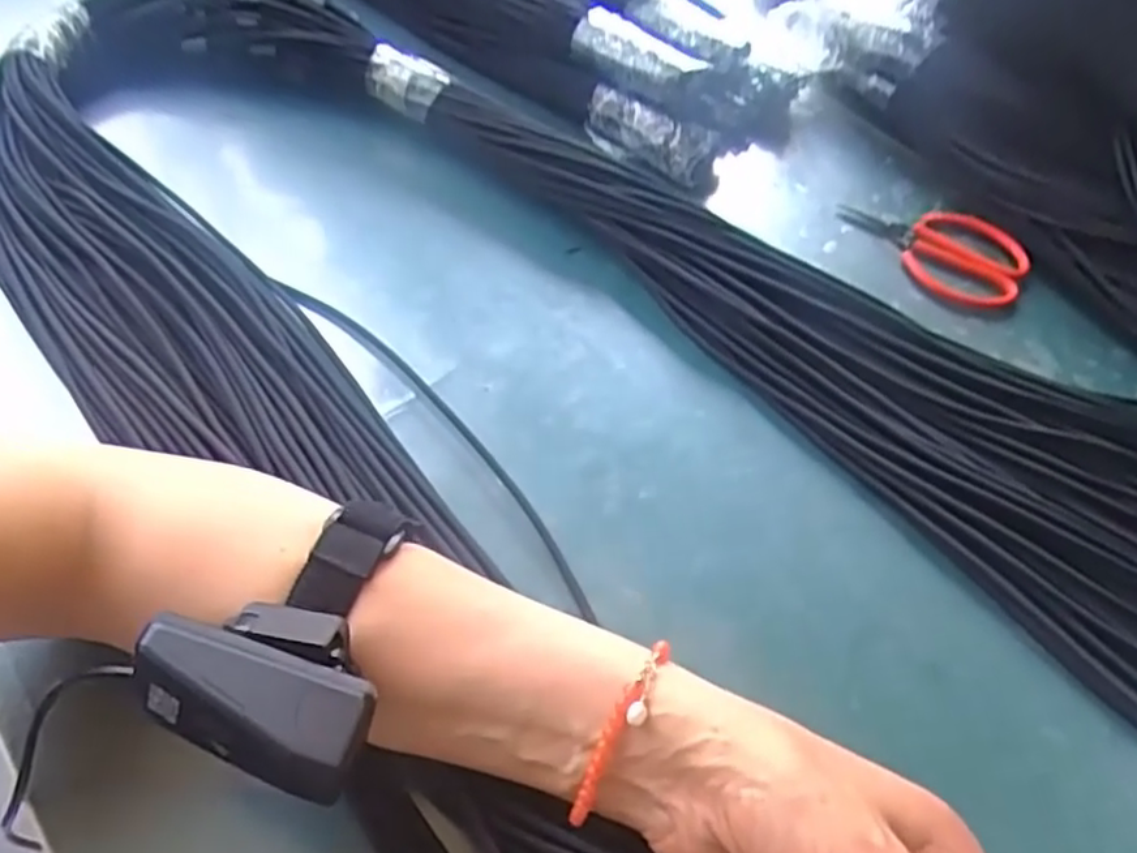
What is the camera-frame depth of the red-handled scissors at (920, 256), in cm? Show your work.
Opposite edges: (840, 205), (1020, 295)
Physical size parallel to the image plane: about 12.3 cm
Size in pixels = sqrt((1020 - 840)^2 + (295 - 205)^2) = 201 px
Focal length: about 840 px
Distance = focal length * physical size / size in pixels = 840 * 12.3 / 201 = 51.4 cm
